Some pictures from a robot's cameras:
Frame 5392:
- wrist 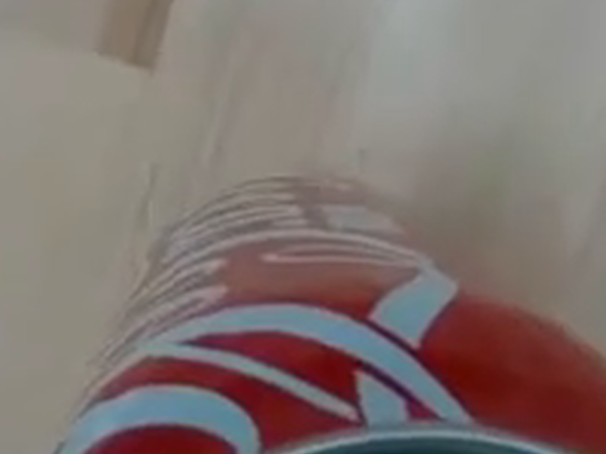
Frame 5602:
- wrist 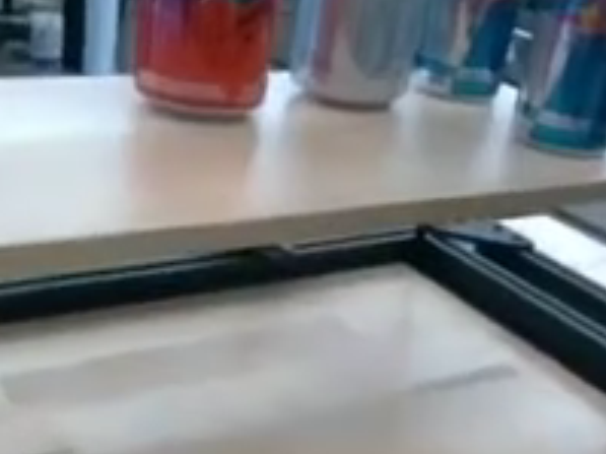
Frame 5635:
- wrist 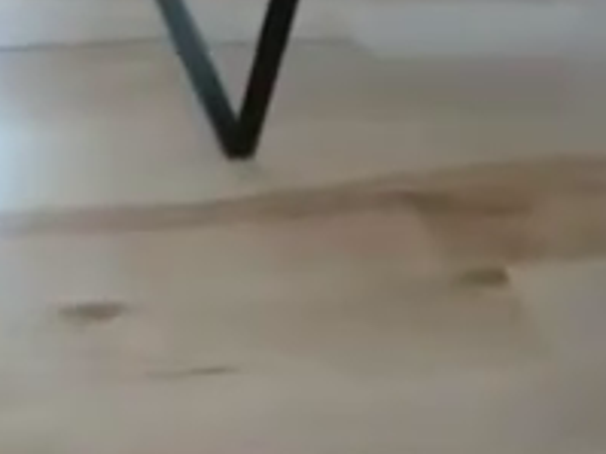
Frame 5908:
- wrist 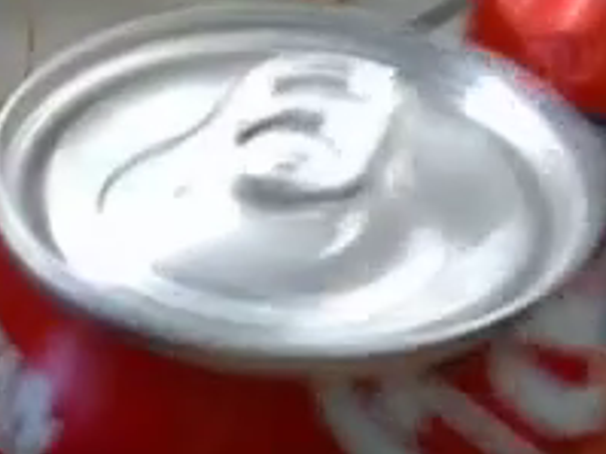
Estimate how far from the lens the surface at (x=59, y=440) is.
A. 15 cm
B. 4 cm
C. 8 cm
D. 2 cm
C. 8 cm
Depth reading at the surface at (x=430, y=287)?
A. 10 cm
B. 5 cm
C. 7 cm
C. 7 cm
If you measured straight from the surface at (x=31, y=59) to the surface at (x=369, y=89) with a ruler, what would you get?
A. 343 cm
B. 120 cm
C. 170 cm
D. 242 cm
D. 242 cm
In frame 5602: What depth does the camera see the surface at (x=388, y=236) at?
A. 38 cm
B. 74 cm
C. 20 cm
B. 74 cm
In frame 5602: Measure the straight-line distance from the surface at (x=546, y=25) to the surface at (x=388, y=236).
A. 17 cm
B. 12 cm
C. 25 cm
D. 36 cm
C. 25 cm
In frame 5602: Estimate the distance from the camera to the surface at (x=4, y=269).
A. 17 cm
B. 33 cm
B. 33 cm
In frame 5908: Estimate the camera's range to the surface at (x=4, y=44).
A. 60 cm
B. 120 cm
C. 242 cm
C. 242 cm
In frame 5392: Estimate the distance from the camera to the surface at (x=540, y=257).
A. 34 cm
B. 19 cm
B. 19 cm
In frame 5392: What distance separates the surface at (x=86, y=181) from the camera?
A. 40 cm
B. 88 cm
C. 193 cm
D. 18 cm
D. 18 cm
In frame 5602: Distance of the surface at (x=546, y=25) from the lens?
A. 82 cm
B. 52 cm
B. 52 cm
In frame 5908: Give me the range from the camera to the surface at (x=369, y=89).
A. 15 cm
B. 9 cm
B. 9 cm
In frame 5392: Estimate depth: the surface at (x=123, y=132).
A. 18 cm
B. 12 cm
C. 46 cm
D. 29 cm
A. 18 cm
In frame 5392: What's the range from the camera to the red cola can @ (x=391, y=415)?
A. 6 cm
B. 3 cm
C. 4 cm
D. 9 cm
D. 9 cm
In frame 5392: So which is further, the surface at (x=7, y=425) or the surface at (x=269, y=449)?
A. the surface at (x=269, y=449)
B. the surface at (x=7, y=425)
B. the surface at (x=7, y=425)
